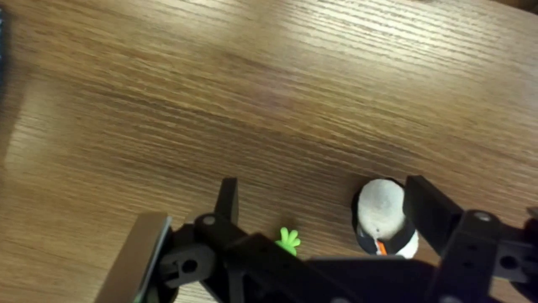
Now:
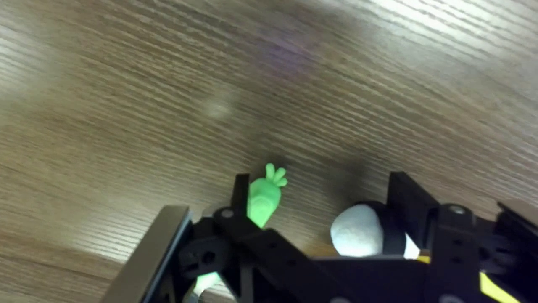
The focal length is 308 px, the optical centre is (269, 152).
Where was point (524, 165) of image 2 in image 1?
[502, 202]
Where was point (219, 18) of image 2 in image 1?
[229, 116]
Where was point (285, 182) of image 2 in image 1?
[298, 242]
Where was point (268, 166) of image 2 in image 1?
[282, 229]
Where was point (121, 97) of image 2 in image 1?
[153, 187]
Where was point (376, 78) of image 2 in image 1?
[363, 147]
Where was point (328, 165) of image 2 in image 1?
[334, 222]
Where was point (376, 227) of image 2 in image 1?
hidden
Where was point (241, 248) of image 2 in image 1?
on the gripper
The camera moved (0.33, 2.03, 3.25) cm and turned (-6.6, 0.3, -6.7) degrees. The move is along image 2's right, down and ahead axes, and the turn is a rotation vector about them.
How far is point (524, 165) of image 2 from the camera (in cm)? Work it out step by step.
Same point in image 1: (502, 202)
Lens distortion: small
With the camera's turn undone = (502, 202) rotated by (6.6, -0.3, 6.7) degrees = (490, 192)
Parallax in x = 490 − 524 = -34 px
Pixels from centre = 490 − 269 = 221 px
Depth = (focal length × move right − pixels from centre × move ahead) / parallax = (308 × 0.33 − 221 × 3.25) / (-34) = (101.64 − 718.25) / (-34) = -616.61 / (-34) = 18.1 cm
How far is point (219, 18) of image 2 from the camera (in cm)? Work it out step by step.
Same point in image 1: (229, 116)
Lens distortion: small
With the camera's turn undone = (229, 116) rotated by (6.6, -0.3, 6.7) degrees = (233, 75)
Parallax in y = 75 − 18 = 57 px
Pixels from centre = 75 − 152 = -77 px
Depth = (focal length × move down − pixels from centre × move ahead) / parallax = (308 × 2.03 − (-77) × 3.25) / 57 = (625.24 − (-250.25)) / 57 = 875.49 / 57 = 15.4 cm
